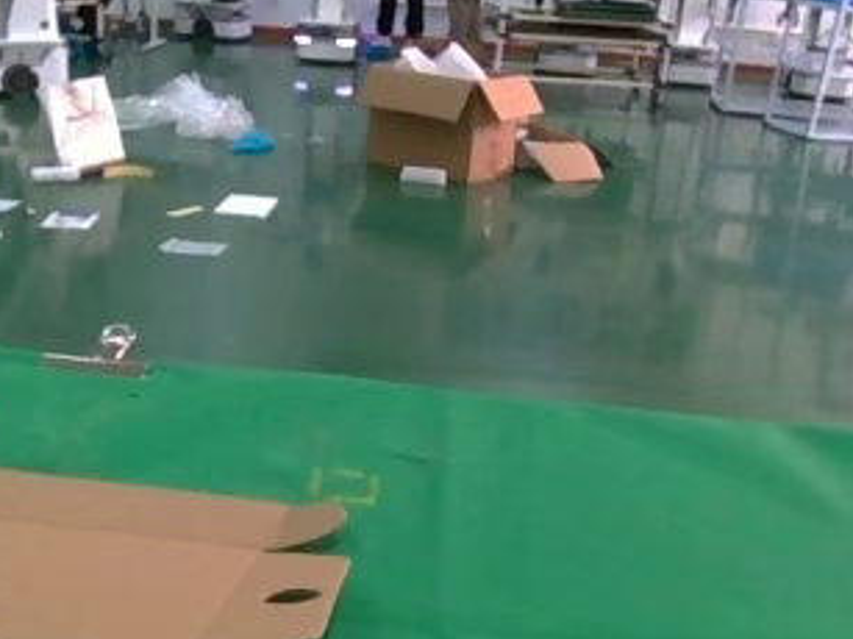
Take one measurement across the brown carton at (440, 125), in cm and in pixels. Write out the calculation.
Actual size: about 56.8 cm
Edge pixels: (371, 119), (515, 132)
Apparent size = sqrt((515 - 371)^2 + (132 - 119)^2) = 145 px
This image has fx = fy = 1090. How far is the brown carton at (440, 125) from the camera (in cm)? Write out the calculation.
Distance from the camera = focal length * actual size / apparent size = 1090 * 56.8 / 145 = 427.0 cm
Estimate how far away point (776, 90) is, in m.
5.428
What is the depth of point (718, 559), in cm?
57.4
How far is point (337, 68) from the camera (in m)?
5.896
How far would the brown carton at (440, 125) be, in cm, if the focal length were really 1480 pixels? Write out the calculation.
Distance from the camera = focal length * actual size / apparent size = 1480 * 56.8 / 145 = 579.8 cm
